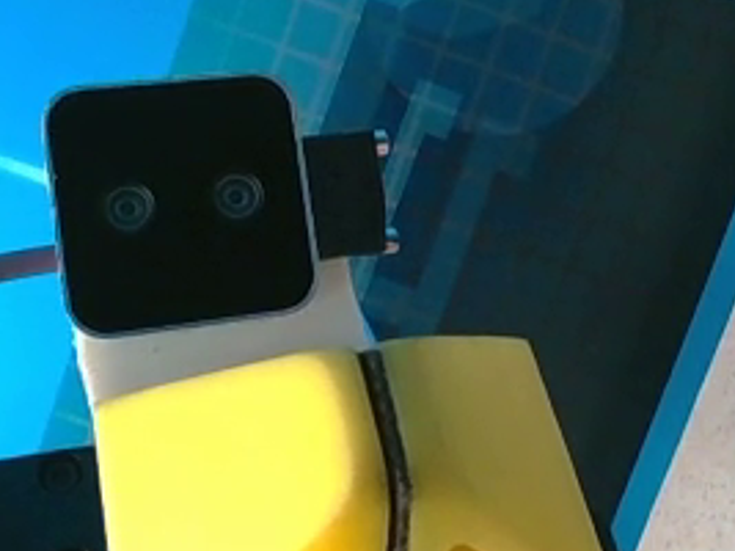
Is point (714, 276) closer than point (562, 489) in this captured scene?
No

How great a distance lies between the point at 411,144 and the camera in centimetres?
76.4

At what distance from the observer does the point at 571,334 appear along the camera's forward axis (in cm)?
78.8

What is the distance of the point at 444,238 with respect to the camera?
77.4 centimetres

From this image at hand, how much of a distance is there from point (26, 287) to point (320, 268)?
61.0 cm

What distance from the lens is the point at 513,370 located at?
0.371 ft

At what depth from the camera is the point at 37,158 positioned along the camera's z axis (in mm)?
749

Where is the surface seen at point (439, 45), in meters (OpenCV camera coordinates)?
(0.051, -0.162, 0.757)

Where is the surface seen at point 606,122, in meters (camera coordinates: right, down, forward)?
(0.173, -0.110, 0.770)

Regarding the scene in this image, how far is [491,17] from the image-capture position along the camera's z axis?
756mm

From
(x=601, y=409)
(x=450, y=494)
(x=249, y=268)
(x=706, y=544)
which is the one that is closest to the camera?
(x=450, y=494)

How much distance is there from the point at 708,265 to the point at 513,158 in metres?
0.168

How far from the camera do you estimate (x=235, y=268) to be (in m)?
0.179

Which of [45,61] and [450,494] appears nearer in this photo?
[450,494]

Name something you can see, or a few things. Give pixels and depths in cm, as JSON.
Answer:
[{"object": "padlock", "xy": [392, 500], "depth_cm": 9.3}]

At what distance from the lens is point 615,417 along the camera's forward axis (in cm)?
79.7

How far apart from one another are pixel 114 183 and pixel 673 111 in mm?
658
